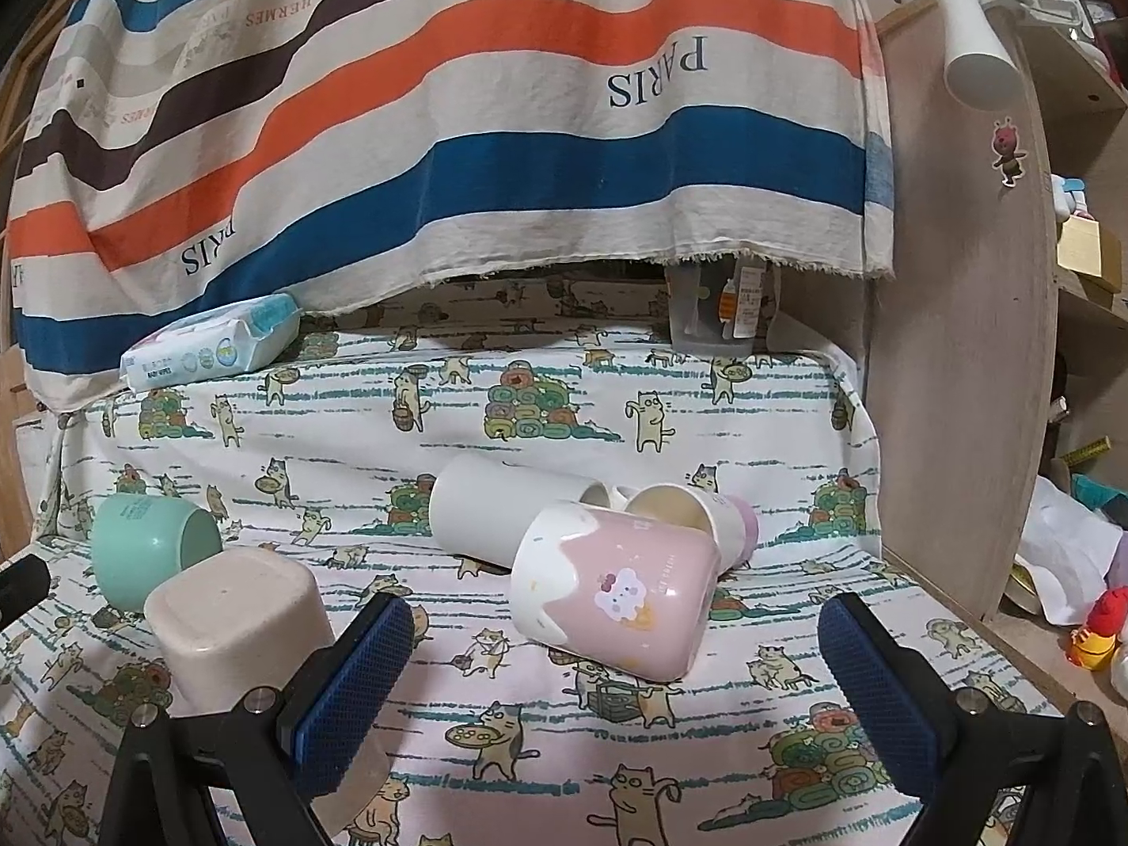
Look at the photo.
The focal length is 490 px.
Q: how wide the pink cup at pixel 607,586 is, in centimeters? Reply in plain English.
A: My estimate is 9.7 centimetres.
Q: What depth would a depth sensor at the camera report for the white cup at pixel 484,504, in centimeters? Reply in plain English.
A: I'd say 32.3 centimetres.
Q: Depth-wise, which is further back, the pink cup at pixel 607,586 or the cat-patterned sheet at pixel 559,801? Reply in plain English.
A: The pink cup, I'd say.
